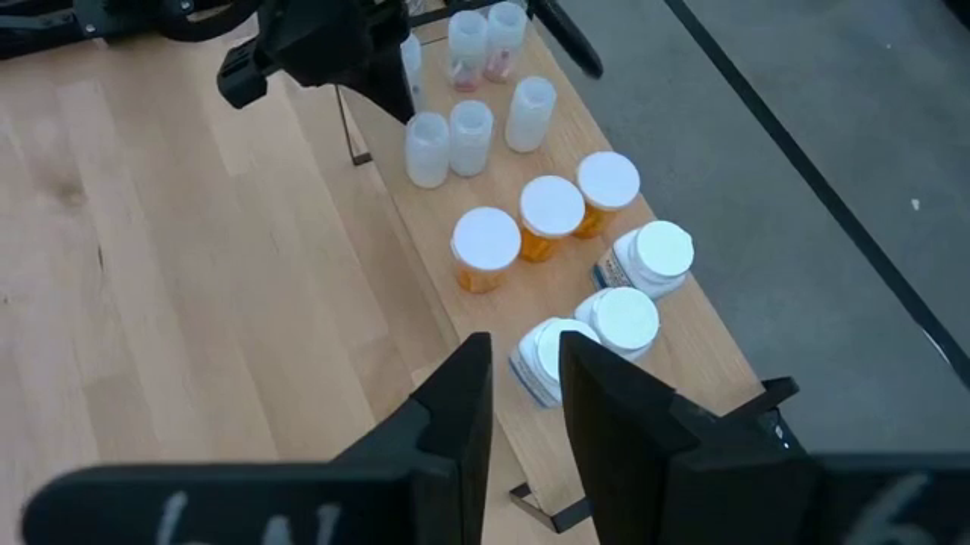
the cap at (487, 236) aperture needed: 4.5 cm.
